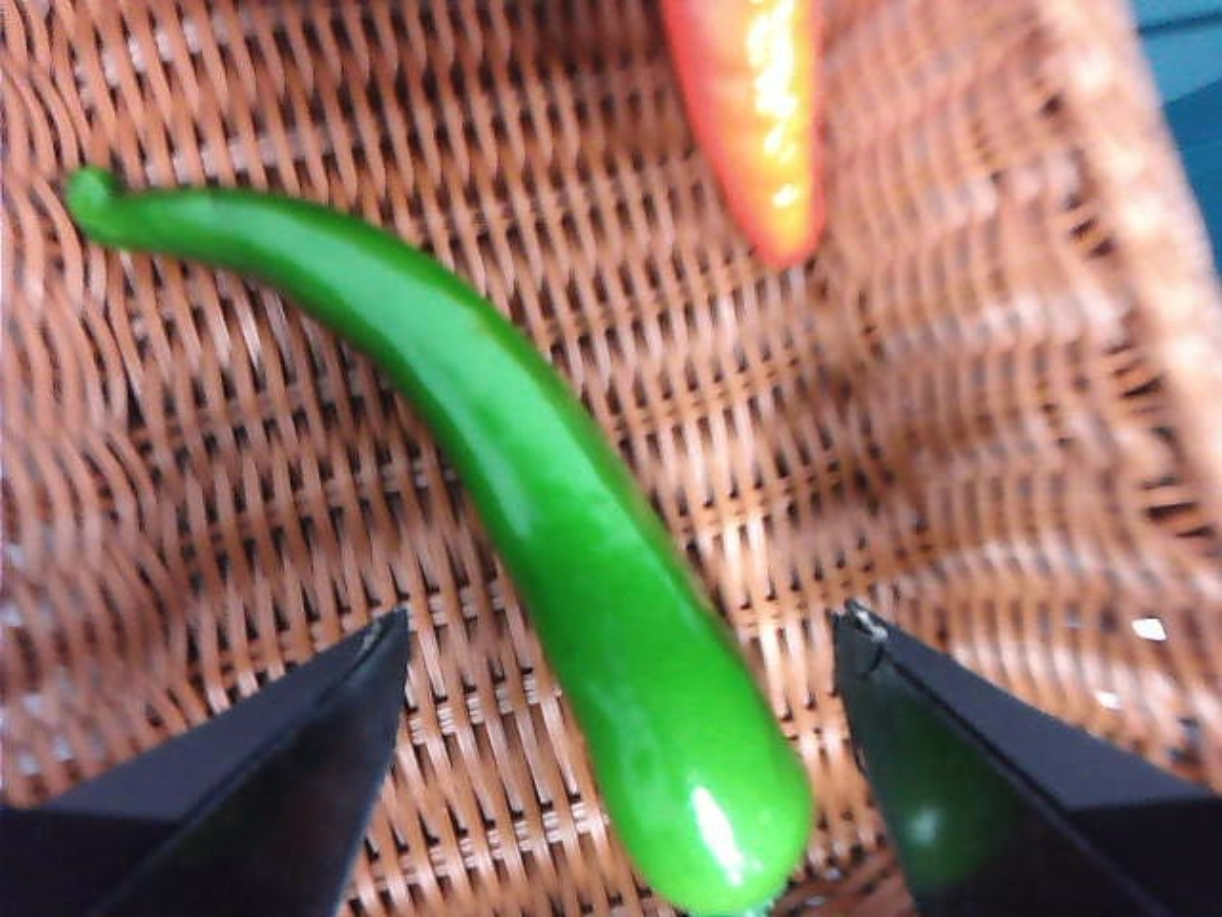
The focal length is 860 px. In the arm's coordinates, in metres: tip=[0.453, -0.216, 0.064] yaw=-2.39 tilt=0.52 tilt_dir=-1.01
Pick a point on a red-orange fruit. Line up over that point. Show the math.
Red-orange fruit: at (753, 113)
Spot straight below the gripper: (621, 633)
Offset right in the picture ≈ 0.025 m
Offset up in the picture ≈ 0.091 m
Picture right, in the arm's axes = (cos(yaw), sin(yaw)) = (cos(-2.39), sin(-2.39)) = (-0.731, -0.683)
Picture up, in the arm's axes = (-sin(yaw), cos(yaw)) = (0.683, -0.731)
Move = offset right * picture right + offset up * picture up = 0.025 * (-0.731, -0.683) + 0.091 * (0.683, -0.731) = (0.044, -0.084) m
New position = tip + move = (0.453, -0.216) + (0.044, -0.084) = (0.497, -0.300) m
Length of the move = sqrt(0.044^2 + (-0.084)^2) = 0.095 m
Lined up already (within 0.02 m)? 0.095 >= 0.02, so no
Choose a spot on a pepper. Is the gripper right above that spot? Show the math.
Pepper: at (552, 518)
Spot straight below the gripper: (621, 633)
Offset right in the picture ≈ -0.011 m
Offset up in the picture ≈ 0.018 m
Picture right, in the arm's axes = (cos(yaw), sin(yaw)) = (cos(-2.39), sin(-2.39)) = (-0.731, -0.683)
Picture up, in the arm's axes = (-sin(yaw), cos(yaw)) = (0.683, -0.731)
Move = offset right * picture right + offset up * picture up = -0.011 * (-0.731, -0.683) + 0.018 * (0.683, -0.731) = (0.020, -0.006) m
New position = tip + move = (0.453, -0.216) + (0.020, -0.006) = (0.473, -0.222) m
Length of the move = sqrt(0.020^2 + (-0.006)^2) = 0.021 m
Lined up (within 0.02 m)? 0.021 >= 0.02, so no
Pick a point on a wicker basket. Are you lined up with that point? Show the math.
Wicker basket: at (231, 495)
Spot straight below the gripper: (621, 633)
Offset right in the picture ≈ -0.071 m
Offset up in the picture ≈ 0.025 m
Picture right, in the arm's axes = (cos(yaw), sin(yaw)) = (cos(-2.39), sin(-2.39)) = (-0.731, -0.683)
Picture up, in the arm's axes = (-sin(yaw), cos(yaw)) = (0.683, -0.731)
Move = offset right * picture right + offset up * picture up = -0.071 * (-0.731, -0.683) + 0.025 * (0.683, -0.731) = (0.069, 0.030) m
New position = tip + move = (0.453, -0.216) + (0.069, 0.030) = (0.522, -0.186) m
Length of the move = sqrt(0.069^2 + 0.030^2) = 0.075 m
Lined up (within 0.02 m)? 0.075 >= 0.02, so no
